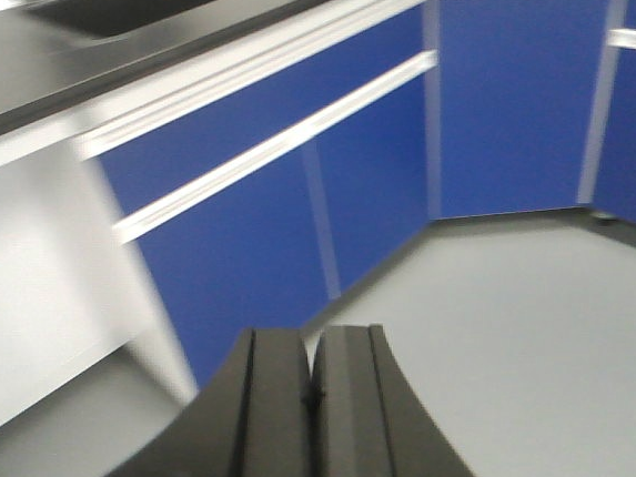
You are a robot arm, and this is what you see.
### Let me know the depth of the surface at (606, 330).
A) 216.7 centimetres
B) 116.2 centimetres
B)

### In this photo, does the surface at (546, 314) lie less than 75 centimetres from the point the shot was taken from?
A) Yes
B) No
B)

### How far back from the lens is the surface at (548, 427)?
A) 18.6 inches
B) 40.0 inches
B)

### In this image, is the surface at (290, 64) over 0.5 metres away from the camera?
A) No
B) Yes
B)

